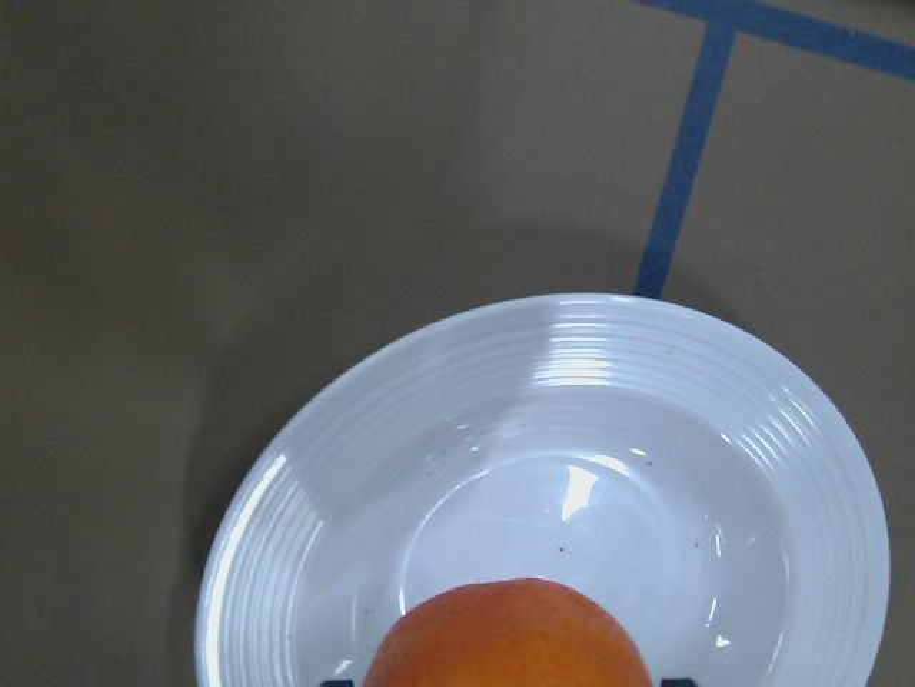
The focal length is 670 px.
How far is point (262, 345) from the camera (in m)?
0.22
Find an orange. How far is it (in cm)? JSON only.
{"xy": [509, 639], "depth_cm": 13.9}
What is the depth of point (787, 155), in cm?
22.4
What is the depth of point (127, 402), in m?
0.21
